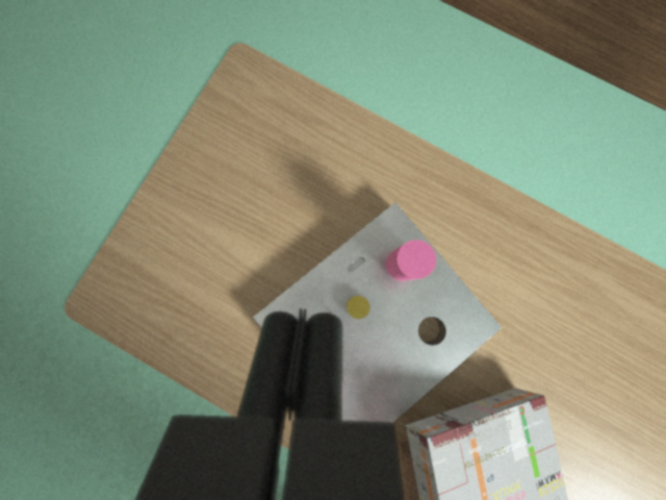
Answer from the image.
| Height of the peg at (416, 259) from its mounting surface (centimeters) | 5.9 |
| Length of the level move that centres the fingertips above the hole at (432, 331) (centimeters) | 11.0 |
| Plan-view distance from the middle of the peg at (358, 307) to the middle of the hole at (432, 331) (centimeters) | 7.5 |
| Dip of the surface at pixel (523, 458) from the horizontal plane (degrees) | 18 |
